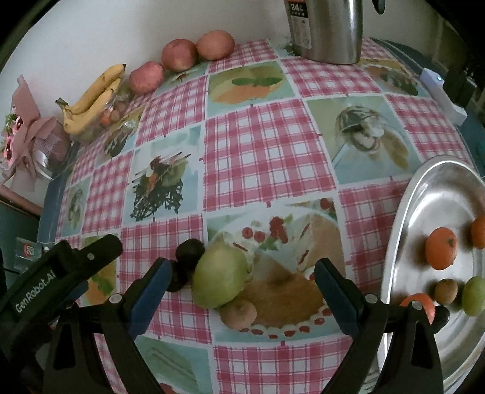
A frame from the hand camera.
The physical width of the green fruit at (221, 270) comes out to 3.6 centimeters.
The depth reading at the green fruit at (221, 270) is 11.8 centimeters.
